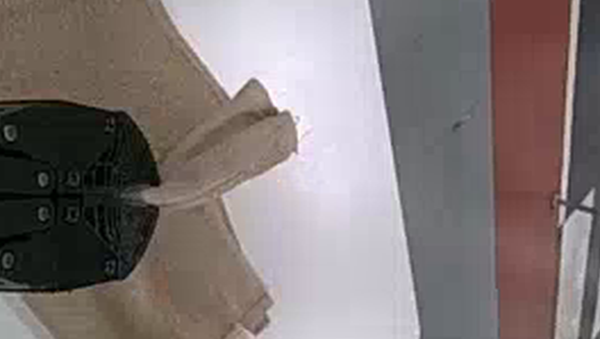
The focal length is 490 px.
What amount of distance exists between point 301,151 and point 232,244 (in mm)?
115

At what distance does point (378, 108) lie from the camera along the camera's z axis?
1.793ft

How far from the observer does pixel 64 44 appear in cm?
33.1

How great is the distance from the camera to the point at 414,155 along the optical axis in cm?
204.4

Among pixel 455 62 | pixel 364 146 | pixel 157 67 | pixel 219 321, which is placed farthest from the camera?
pixel 455 62

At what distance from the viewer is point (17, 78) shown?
319mm

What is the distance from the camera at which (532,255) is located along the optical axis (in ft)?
10.63

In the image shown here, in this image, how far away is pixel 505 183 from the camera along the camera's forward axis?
268.7cm

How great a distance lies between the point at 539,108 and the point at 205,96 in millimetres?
2753

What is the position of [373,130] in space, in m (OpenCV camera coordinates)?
(0.083, -0.043, 0.552)

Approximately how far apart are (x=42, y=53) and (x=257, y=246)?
9.97 inches

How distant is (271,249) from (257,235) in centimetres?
2.6

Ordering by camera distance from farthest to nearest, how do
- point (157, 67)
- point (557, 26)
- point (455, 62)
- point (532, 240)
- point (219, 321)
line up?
point (532, 240) > point (557, 26) > point (455, 62) > point (219, 321) > point (157, 67)

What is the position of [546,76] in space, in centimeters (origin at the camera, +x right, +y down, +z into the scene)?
(137.0, -51.7, 269.0)

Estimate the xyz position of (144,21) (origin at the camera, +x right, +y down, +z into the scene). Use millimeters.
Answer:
(-110, -105, 361)

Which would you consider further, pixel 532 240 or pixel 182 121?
pixel 532 240

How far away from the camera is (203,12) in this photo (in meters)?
0.39

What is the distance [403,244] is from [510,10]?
201.2 centimetres

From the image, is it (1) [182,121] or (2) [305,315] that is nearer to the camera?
(1) [182,121]

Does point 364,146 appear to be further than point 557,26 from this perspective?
No

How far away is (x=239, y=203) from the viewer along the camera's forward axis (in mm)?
461

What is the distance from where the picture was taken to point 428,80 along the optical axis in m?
1.98

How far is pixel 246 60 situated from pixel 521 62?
7.851 ft
